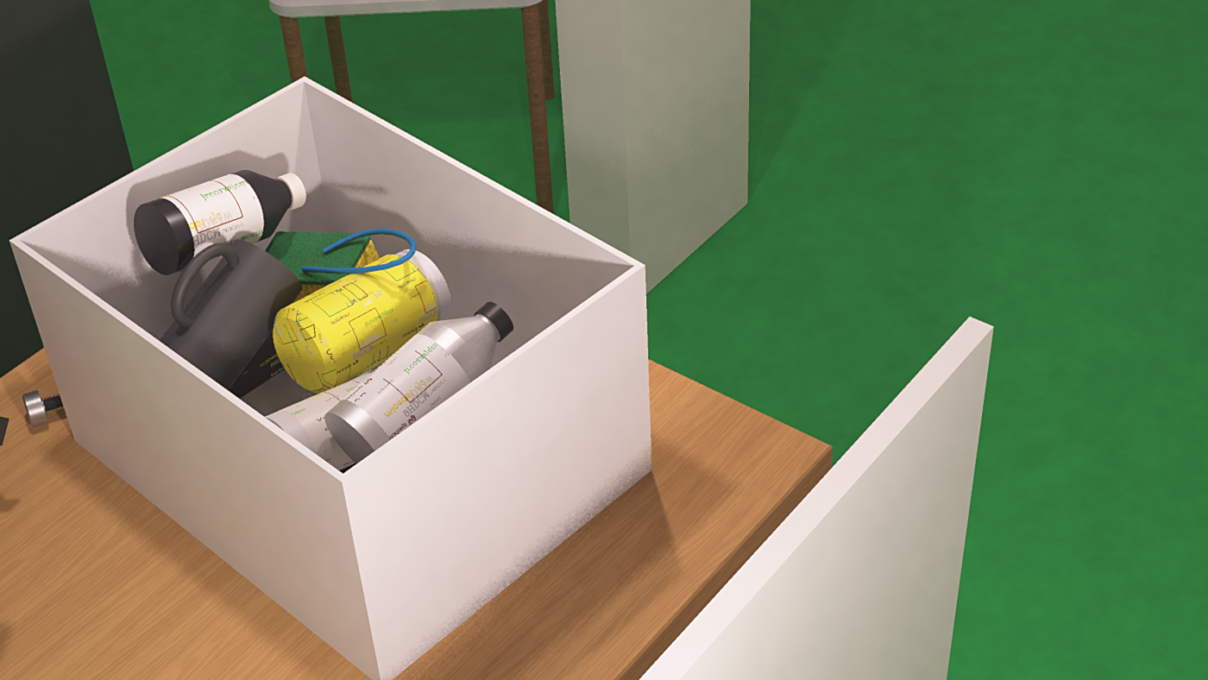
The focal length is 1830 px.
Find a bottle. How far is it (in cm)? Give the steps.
Location: (417, 380)
Opposite edges: (333, 436), (506, 312)
Size in pixels = sqrt((506 - 333)**2 + (436 - 312)**2) = 213 px
Real size ~ 16.2 cm
Depth = focal length * real size / size in pixels = 1830 * 16.2 / 213 = 139.2 cm
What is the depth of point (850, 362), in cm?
284.5
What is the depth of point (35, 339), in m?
2.018
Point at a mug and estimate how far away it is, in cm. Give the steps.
Location: (229, 309)
Opposite edges: (181, 273), (267, 336)
Size in pixels = sqrt((267 - 181)**2 + (336 - 273)**2) = 107 px
Real size ~ 8.8 cm
Depth = focal length * real size / size in pixels = 1830 * 8.8 / 107 = 150.5 cm
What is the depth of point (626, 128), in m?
2.731
